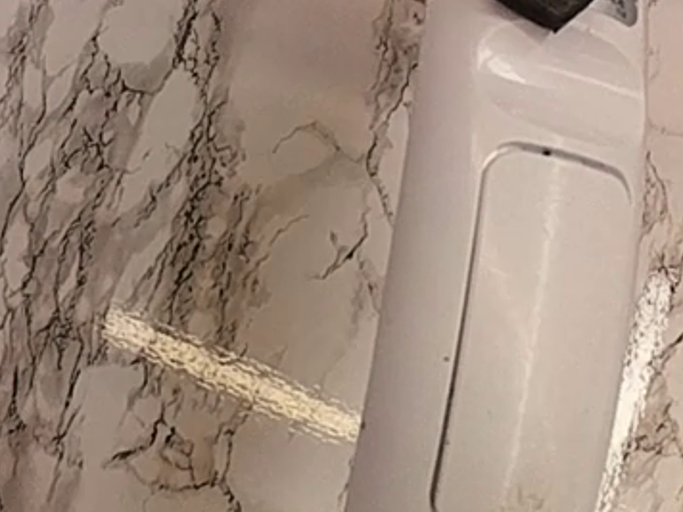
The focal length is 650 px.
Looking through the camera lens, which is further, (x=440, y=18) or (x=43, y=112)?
(x=43, y=112)

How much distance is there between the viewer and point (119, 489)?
0.774ft

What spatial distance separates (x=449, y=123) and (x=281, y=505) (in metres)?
0.18

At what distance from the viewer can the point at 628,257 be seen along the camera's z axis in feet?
0.33

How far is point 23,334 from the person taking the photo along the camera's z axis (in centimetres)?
25.7

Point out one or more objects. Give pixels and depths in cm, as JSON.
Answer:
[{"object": "battery cover", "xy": [534, 334], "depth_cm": 9.4}]

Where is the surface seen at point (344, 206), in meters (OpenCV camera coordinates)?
(0.001, -0.021, 0.267)

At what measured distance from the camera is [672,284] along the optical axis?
0.25 m

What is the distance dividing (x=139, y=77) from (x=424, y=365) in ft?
0.81

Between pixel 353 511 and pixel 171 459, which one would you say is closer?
pixel 353 511

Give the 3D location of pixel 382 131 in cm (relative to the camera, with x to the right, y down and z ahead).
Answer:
(1.8, -5.4, 27.7)

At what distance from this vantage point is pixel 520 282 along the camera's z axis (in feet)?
0.31

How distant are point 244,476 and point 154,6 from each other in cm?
23.1

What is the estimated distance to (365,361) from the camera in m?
0.25

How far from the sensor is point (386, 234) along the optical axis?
0.26 metres

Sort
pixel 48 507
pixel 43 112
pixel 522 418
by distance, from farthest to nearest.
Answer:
pixel 43 112
pixel 48 507
pixel 522 418

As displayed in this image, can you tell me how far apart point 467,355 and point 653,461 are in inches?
7.25

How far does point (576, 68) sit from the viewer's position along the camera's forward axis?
3.92 inches
